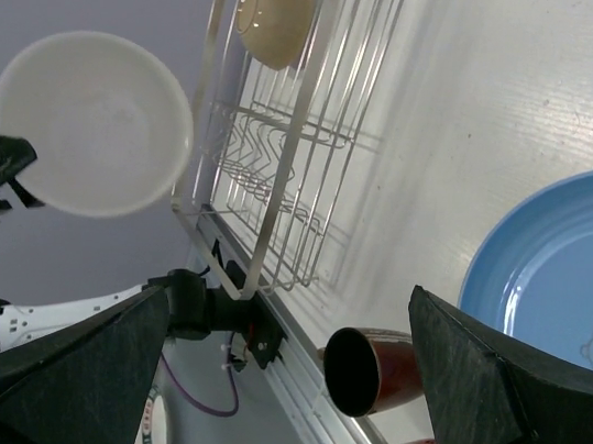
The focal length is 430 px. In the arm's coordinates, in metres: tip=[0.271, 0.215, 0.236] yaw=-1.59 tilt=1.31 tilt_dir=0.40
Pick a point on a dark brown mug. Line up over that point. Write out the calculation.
Dark brown mug: at (383, 388)
Going straight down, the gripper lands at: (582, 312)
Error right in the image ≈ -0.110 m
Error up in the image ≈ -0.051 m
Image right, in the arm's axes = (cos(yaw), sin(yaw)) = (cos(-1.59), sin(-1.59)) = (-0.019, -1.000)
Image up, in the arm's axes = (-sin(yaw), cos(yaw)) = (1.000, -0.019)
Move = error right × image right + error up × image up = -0.110 × (-0.019, -1.000) + (-0.051) × (1.000, -0.019) = (-0.049, 0.111) m
Target = tip + move = (0.271, 0.215) + (-0.049, 0.111) = (0.222, 0.326) m
Distance to move = √((-0.049)² + 0.111²) = 0.121 m
Lined up before the move (within 0.02 m)? 0.121 ≥ 0.02, so no
